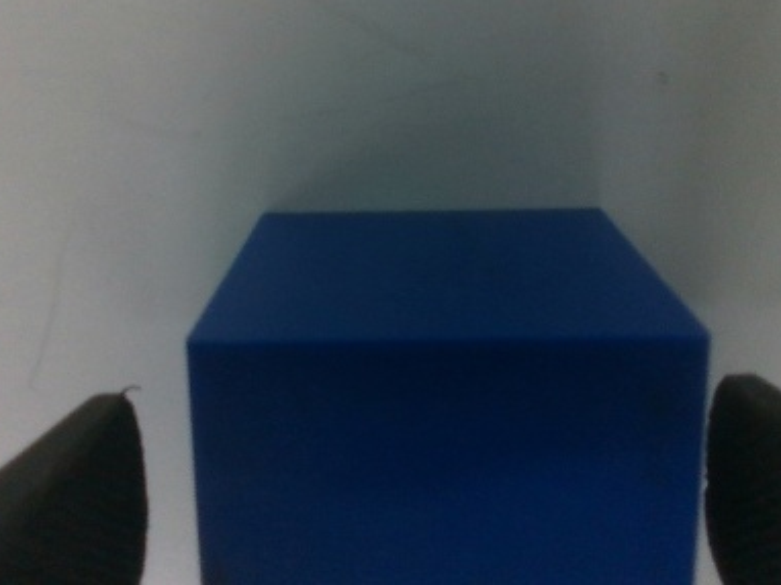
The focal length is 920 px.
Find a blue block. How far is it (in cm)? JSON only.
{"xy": [450, 356], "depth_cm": 9.7}
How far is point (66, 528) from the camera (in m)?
0.10
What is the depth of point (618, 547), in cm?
10.3
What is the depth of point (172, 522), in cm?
15.9
